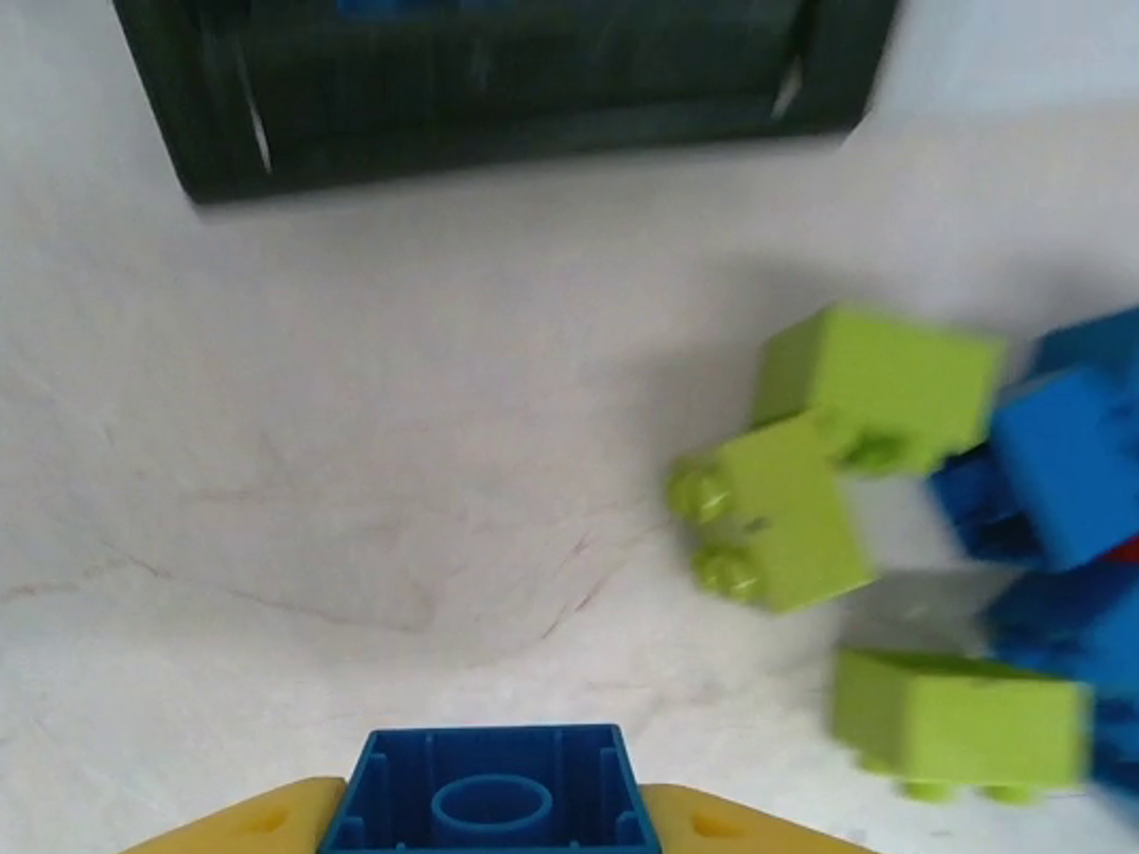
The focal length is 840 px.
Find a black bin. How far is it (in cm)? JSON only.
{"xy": [499, 120], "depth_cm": 14.0}
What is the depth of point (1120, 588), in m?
0.15
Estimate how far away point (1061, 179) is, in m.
0.18
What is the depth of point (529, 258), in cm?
17.3
